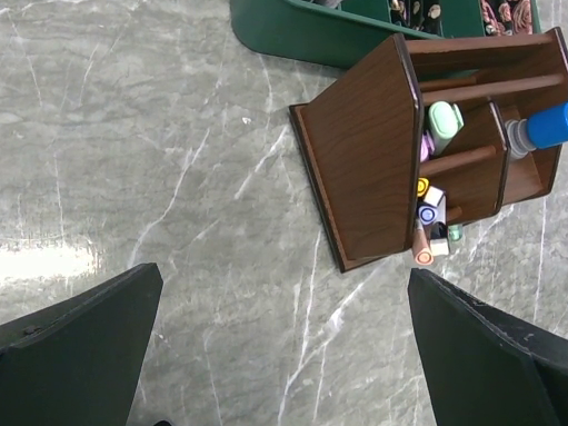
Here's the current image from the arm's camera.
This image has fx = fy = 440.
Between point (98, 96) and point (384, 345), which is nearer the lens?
Point (98, 96).
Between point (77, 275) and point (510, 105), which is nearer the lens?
Point (77, 275).
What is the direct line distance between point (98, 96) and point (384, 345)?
About 30.3 cm.
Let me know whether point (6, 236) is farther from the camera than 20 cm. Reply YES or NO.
YES.
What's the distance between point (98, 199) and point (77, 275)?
About 5.2 cm.
